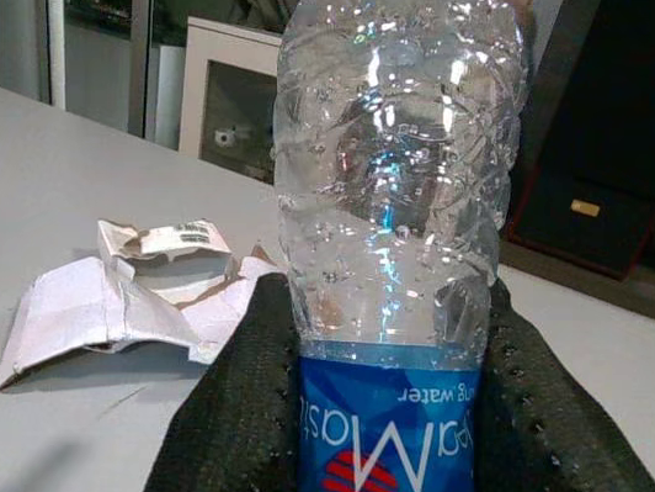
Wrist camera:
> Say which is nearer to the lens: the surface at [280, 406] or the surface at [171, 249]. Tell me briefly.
That would be the surface at [280, 406].
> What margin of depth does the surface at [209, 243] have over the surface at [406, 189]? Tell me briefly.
I'd say 35.3 cm.
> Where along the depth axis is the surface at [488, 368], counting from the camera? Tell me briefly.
6.8 cm from the camera.
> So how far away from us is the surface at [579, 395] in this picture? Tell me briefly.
It's about 6.3 cm away.
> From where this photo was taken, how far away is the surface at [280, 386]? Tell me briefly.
It's about 6.2 cm away.
